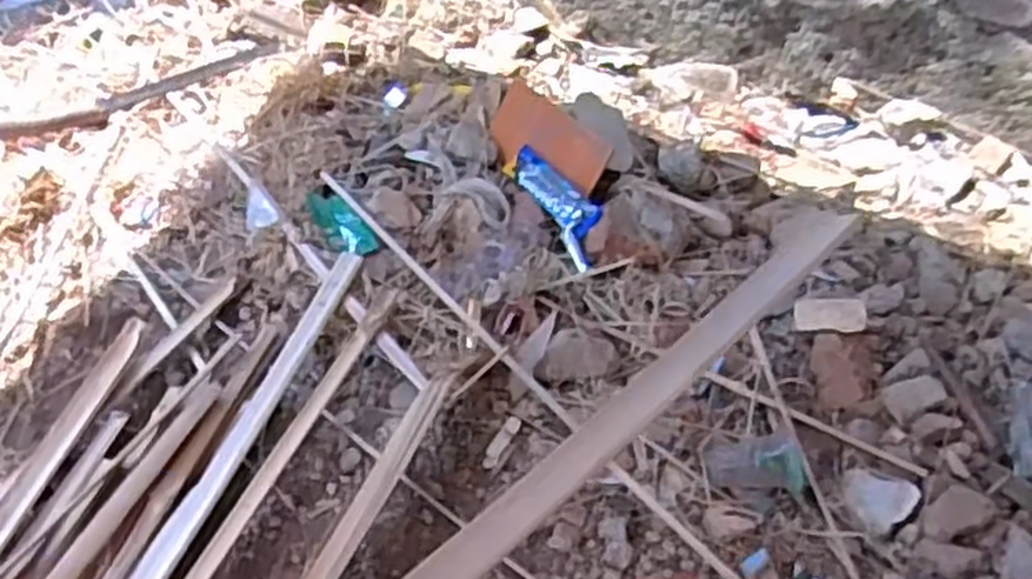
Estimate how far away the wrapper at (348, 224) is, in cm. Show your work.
Opposite edges: (311, 192), (367, 255)
Physical span: about 10.5 cm
Span in pixels = sqrt((367 - 311)^2 + (255 - 192)^2) = 84 px
Focal length: about 910 px
Distance = focal length * physical span / span in pixels = 910 * 10.5 / 84 = 113.8 cm
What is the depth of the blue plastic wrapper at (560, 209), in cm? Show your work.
Opposite edges: (516, 159), (590, 266)
Physical span: about 16.5 cm
Span in pixels = sqrt((590 - 516)^2 + (266 - 159)^2) = 130 px
Distance = focal length * physical span / span in pixels = 910 * 16.5 / 130 = 115.5 cm
